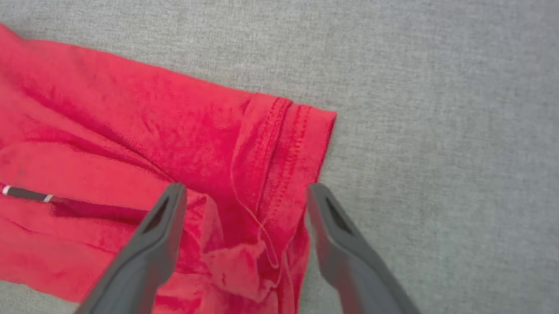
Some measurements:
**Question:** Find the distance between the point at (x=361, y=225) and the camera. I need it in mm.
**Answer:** roughly 158 millimeters

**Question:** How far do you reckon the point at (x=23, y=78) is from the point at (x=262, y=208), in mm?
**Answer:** roughly 149 millimeters

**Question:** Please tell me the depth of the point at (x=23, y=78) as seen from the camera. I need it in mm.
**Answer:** roughly 156 millimeters

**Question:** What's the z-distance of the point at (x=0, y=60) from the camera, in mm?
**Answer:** roughly 156 millimeters

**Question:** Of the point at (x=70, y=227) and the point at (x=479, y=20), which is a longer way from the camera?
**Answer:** the point at (x=479, y=20)

